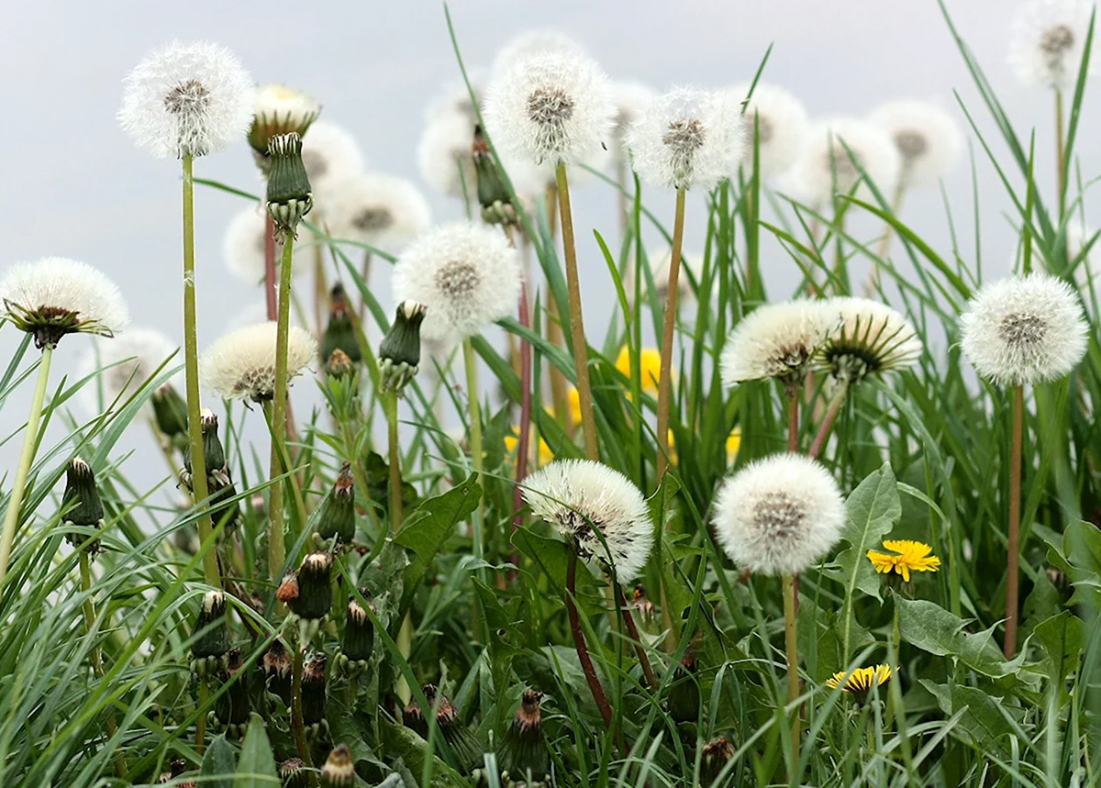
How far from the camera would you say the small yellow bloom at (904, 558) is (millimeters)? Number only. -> 689
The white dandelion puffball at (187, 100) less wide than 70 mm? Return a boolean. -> true
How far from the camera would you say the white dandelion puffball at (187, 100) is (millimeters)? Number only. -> 640
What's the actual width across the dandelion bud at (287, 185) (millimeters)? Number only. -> 14
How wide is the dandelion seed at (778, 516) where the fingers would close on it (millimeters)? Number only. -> 41
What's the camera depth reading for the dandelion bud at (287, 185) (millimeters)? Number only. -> 629
